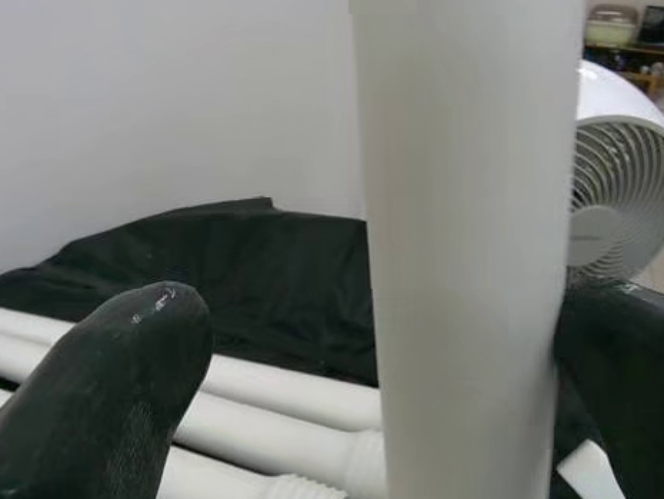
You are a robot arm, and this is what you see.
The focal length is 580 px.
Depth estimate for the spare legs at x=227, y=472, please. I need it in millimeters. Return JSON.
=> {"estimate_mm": 284}
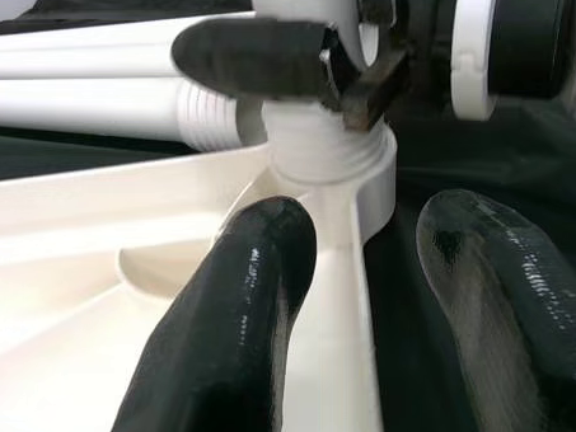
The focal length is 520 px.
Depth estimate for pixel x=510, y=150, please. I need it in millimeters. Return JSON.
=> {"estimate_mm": 245}
